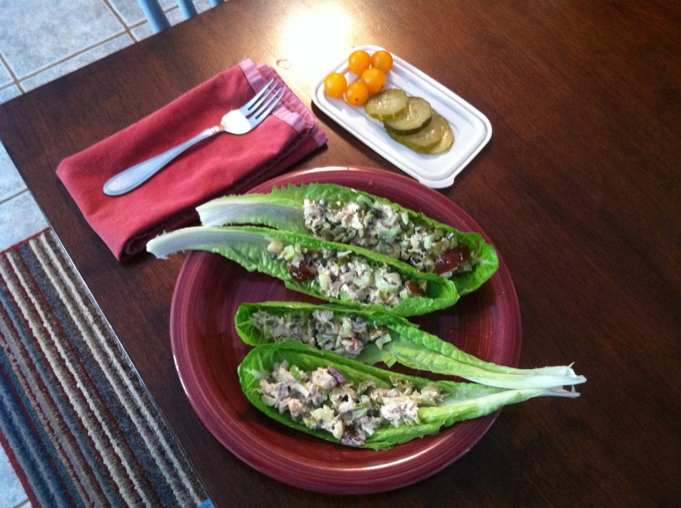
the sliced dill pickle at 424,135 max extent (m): 0.05
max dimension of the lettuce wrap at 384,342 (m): 0.27
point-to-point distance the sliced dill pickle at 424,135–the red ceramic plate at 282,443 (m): 0.30
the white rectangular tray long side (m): 0.17
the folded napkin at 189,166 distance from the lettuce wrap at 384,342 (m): 0.23
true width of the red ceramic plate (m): 0.26
